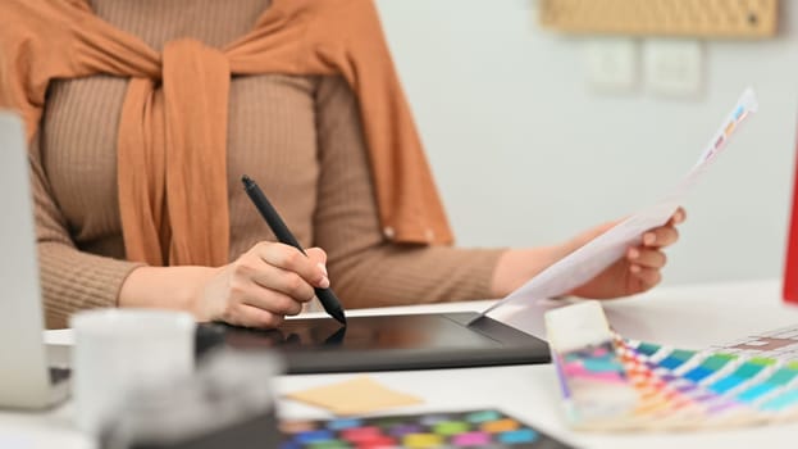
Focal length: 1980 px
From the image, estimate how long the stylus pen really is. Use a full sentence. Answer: End to end, the stylus pen spans about 0.15 m.
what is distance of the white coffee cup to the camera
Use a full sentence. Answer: From the lens, the white coffee cup is about 1.29 m away.
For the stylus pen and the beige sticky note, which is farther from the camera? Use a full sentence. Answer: Depth comparison of the stylus pen and the beige sticky note: the farther is the stylus pen.
